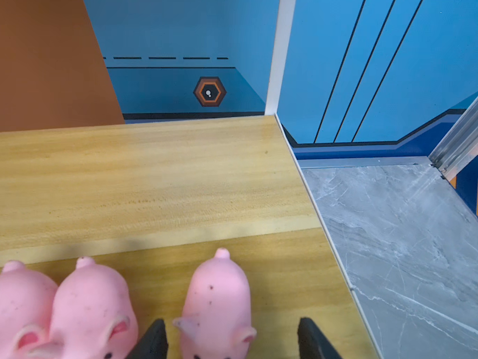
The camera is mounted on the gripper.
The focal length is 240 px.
Prompt: Tell me how to nudge the arm so it's aiming right at the small pink pig at <213, 323>.
Response: That's 0.008 meters left and 0.004 meters up.

